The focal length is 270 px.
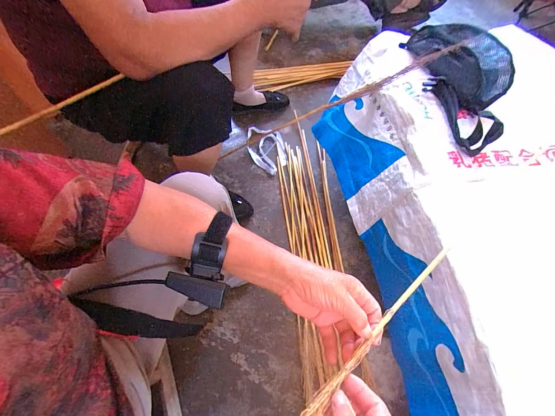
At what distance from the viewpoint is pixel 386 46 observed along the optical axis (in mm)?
747

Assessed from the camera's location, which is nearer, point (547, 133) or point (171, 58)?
point (171, 58)

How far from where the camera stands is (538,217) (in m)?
0.44

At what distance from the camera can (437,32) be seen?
25.47 inches

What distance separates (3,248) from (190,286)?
161 millimetres

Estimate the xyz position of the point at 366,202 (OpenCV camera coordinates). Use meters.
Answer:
(0.211, -0.013, 0.634)

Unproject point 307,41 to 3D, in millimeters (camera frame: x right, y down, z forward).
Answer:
(153, -842, 1358)

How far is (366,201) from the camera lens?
2.086 feet

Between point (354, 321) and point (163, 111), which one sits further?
point (163, 111)

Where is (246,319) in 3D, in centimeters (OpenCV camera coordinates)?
(-7.6, 27.4, 65.8)

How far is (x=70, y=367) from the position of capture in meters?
0.21

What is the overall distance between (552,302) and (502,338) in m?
0.10

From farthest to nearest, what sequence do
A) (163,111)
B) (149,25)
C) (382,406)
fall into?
(163,111), (149,25), (382,406)

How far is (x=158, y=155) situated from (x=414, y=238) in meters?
0.56

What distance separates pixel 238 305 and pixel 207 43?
568 millimetres

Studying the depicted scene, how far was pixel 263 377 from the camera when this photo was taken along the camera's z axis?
1.929ft

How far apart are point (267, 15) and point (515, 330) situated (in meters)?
0.62

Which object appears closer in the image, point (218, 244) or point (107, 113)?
point (218, 244)

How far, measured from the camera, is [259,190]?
868mm

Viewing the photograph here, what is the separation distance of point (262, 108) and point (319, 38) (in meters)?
0.63

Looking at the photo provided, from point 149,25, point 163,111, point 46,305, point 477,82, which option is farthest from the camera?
point 477,82

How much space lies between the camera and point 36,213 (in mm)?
207

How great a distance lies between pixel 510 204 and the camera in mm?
458
